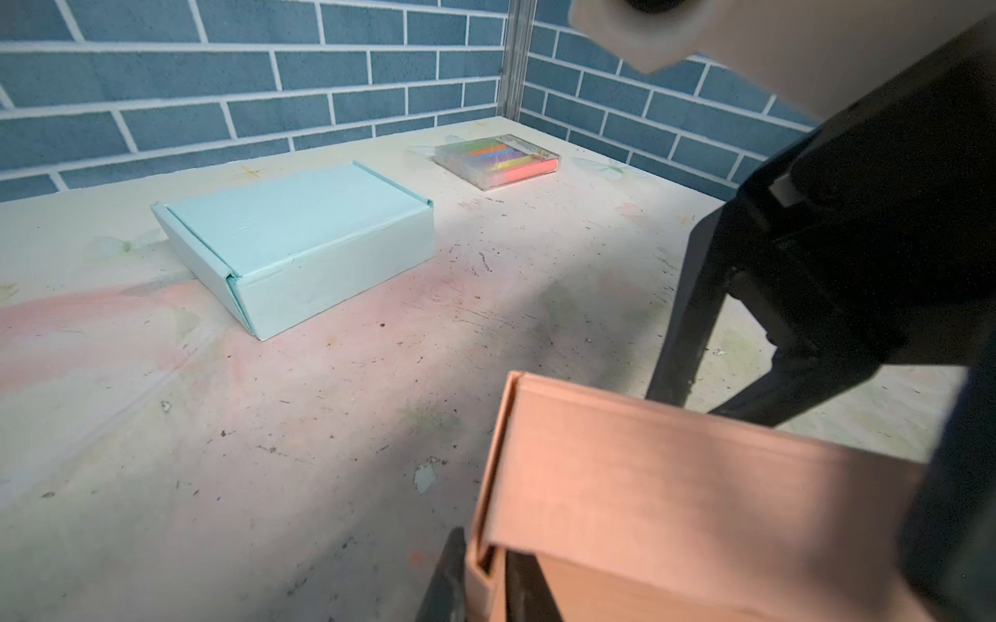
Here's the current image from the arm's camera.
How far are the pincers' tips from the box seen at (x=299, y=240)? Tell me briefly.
roughly 20.4 centimeters

